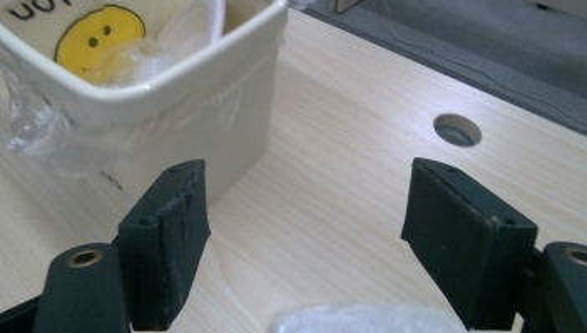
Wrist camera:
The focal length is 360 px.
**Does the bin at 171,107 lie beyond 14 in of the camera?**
No

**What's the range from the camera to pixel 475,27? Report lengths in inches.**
Approximately 70.6 in

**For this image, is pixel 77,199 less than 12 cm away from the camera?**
No

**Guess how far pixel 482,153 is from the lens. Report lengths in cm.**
Approximately 37.4 cm

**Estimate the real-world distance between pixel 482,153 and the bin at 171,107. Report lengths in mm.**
Approximately 313 mm

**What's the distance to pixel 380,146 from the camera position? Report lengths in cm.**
Approximately 36.7 cm

